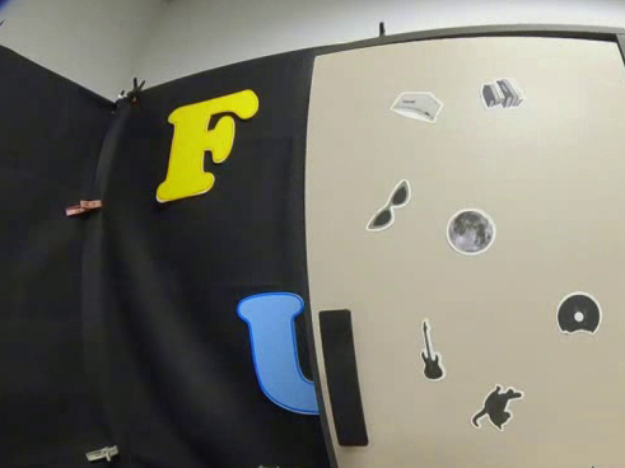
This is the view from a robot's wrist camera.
Would you say pixel column 377, row 93 lies more than 0.67 metres from where the camera is?
Answer:
no
Which has the larger depth value, pixel column 295, row 466 or pixel column 577, row 392? Use a full sentence.
Answer:
Checking pixel column 295, row 466 against pixel column 577, row 392, the farther from the camera turns out to be pixel column 295, row 466.
What depth does the camera see pixel column 446, row 36 at in m? Use a full sentence.
Answer:
In camera coordinates, pixel column 446, row 36 has a depth of 0.450 metres.
Which is at less depth: pixel column 432, row 284 or pixel column 140, row 397? Use a full sentence.
Answer:
Comparing how far pixel column 432, row 284 and pixel column 140, row 397 are from the camera, the nearer is pixel column 432, row 284.
Judging from the image, how far is pixel column 577, row 392 from pixel column 229, row 219 in m? Use a full sentence.
Answer:
The Euclidean distance from pixel column 577, row 392 to pixel column 229, row 219 measures 0.888 metres.
Is pixel column 229, row 219 more than 0.46 metres from where the picture was taken?
Answer:
yes
How far is pixel column 432, row 284 located from pixel column 377, row 93 in m? Use a full sentence.
Answer:
The Euclidean distance from pixel column 432, row 284 to pixel column 377, row 93 measures 0.261 metres.
